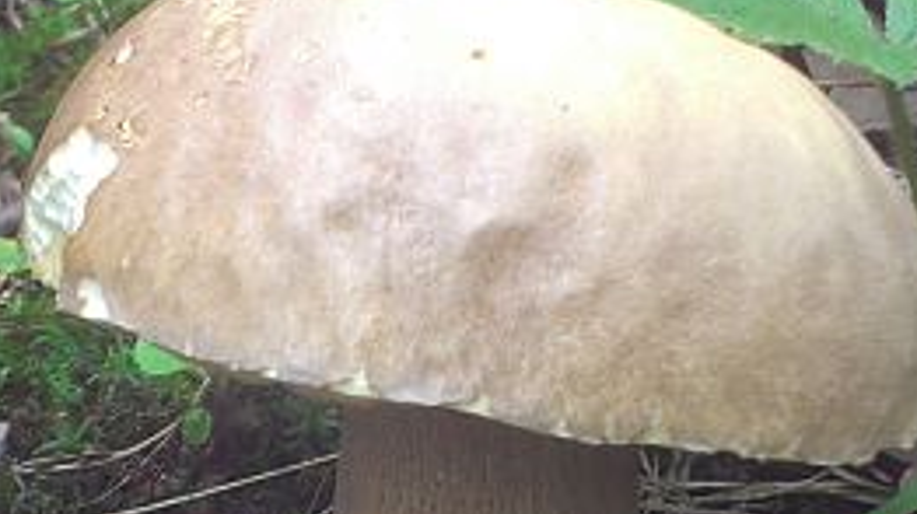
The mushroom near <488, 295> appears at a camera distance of 12.2 in.
